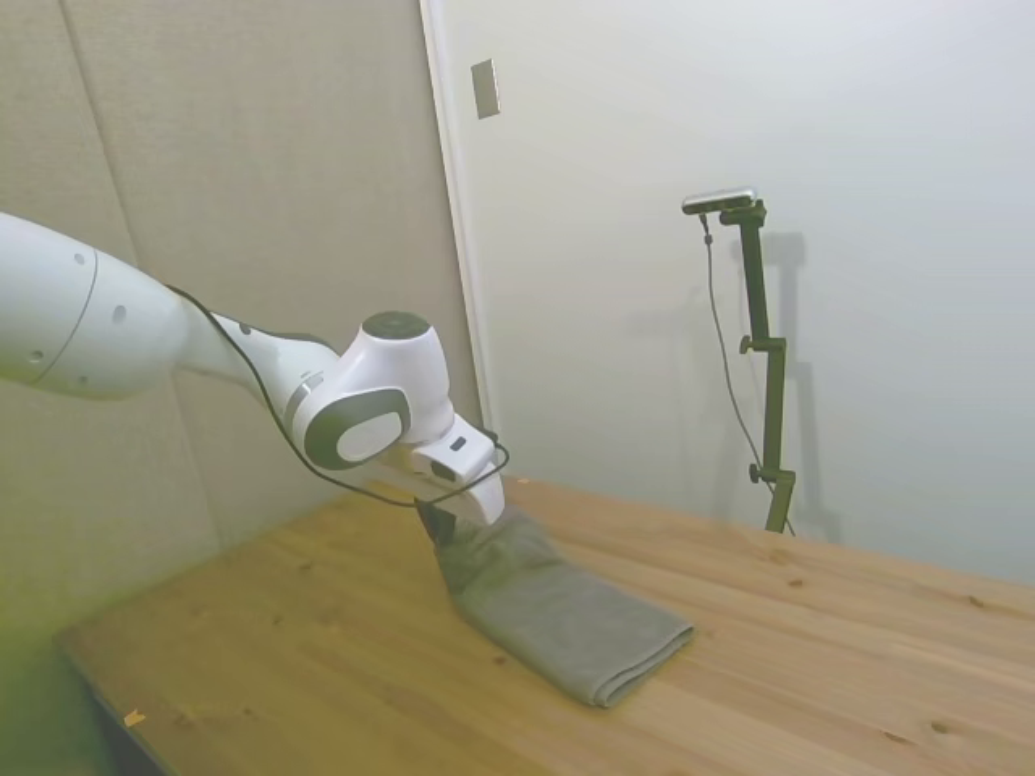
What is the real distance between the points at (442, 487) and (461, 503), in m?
0.03
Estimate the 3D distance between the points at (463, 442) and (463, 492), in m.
0.06
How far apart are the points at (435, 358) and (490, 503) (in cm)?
18.8
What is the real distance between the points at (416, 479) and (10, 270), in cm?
46.5
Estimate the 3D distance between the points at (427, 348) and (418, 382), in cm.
3.7
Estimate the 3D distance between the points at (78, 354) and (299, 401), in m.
0.21
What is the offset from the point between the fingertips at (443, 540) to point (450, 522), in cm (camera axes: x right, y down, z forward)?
1.2, -3.0, -2.7
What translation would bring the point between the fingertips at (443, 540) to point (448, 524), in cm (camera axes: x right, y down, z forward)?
1.0, -2.8, -3.0
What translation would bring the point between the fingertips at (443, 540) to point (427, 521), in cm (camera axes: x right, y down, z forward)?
-1.8, -3.2, -2.8
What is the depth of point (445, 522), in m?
0.82
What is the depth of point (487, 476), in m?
0.72
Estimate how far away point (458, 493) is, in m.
0.74
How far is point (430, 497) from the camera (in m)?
0.78
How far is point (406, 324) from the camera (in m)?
0.65
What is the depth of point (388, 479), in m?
0.81
